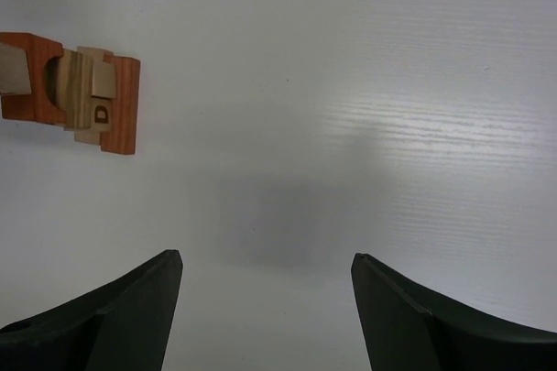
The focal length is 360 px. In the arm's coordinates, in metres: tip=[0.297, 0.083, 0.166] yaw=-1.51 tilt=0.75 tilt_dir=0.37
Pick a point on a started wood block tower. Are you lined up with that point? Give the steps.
Started wood block tower: pixel (83, 90)
Where the gripper would land if lowered straight down: (319, 205)
Gap right in the image ~ -0.189 m
Gap up in the image ~ 0.098 m
Image right, in the arm's axes = (cos(yaw), sin(yaw)) = (cos(-1.51), sin(-1.51)) = (0.061, -0.998)
Image up, in the arm's axes = (-sin(yaw), cos(yaw)) = (0.998, 0.061)
Move = gap right * image right + gap up * image up = -0.189 * (0.061, -0.998) + 0.098 * (0.998, 0.061) = (0.086, 0.195) m
New position = tip + move = (0.297, 0.083) + (0.086, 0.195) = (0.383, 0.278) m
Distance to move = sqrt(0.086**2 + 0.195**2) = 0.213 m
Lined up (within 0.02 m)? 0.213 >= 0.02, so no
